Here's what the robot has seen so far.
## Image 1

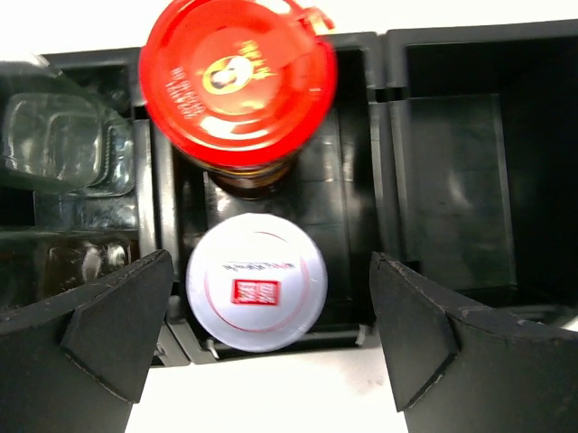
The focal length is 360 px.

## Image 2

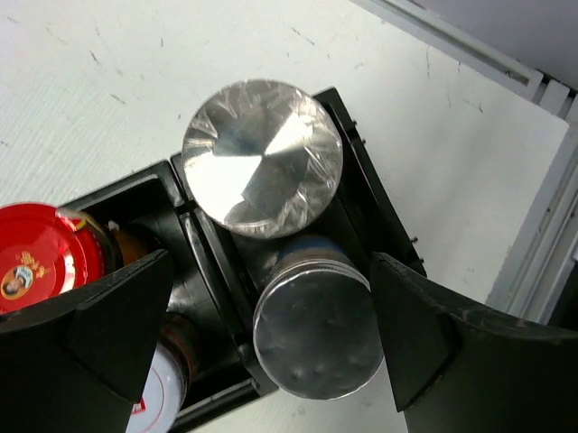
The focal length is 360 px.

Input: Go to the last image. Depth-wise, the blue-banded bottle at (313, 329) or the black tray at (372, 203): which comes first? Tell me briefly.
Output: The closer one is the blue-banded bottle.
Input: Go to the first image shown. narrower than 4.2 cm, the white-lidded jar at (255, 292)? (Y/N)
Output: N
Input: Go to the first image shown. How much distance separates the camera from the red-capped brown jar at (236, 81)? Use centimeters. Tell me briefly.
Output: It's roughly 11.6 cm from the lens.
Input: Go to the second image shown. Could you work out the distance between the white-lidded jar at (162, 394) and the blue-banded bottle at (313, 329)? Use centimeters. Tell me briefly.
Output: Approximately 11.0 cm.
